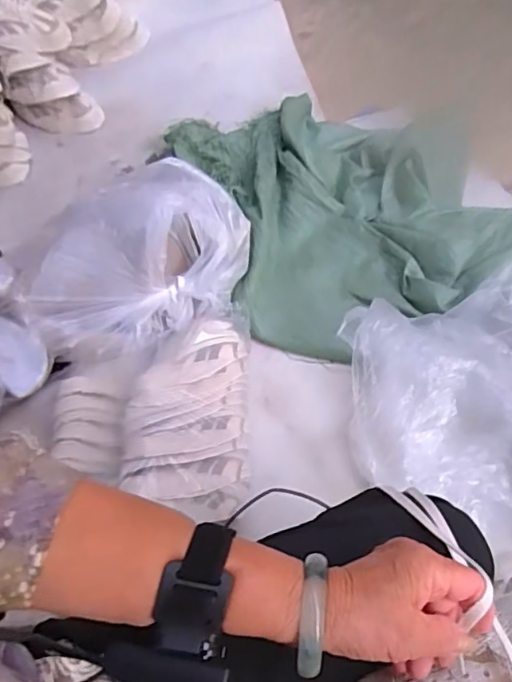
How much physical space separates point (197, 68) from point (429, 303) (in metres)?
0.866

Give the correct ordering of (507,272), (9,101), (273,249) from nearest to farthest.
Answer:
(507,272), (273,249), (9,101)

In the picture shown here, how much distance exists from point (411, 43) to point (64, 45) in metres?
0.781

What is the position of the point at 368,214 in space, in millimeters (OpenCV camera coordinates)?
(228, -229, 1120)

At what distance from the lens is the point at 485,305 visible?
819 mm

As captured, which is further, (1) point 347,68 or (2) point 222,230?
(1) point 347,68

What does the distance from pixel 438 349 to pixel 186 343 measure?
36.2 cm

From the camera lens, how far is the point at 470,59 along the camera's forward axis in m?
1.386

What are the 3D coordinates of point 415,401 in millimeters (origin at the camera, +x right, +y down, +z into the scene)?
(205, 81, 686)

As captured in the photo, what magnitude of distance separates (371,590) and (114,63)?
57.34 inches

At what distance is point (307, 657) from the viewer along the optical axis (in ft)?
0.907

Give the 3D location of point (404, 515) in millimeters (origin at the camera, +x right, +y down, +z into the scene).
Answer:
(113, 132, 395)

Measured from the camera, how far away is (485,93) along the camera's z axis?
1.309m

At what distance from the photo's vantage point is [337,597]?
0.935 ft

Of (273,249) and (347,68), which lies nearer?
(273,249)

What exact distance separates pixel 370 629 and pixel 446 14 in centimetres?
156.0

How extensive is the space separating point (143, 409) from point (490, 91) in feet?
3.565

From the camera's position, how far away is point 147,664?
0.295 metres

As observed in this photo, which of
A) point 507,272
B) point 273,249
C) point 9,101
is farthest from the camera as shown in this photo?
point 9,101

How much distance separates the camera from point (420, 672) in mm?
307

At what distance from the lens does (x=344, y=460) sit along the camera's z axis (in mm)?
853

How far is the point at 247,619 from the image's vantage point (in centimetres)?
28.3
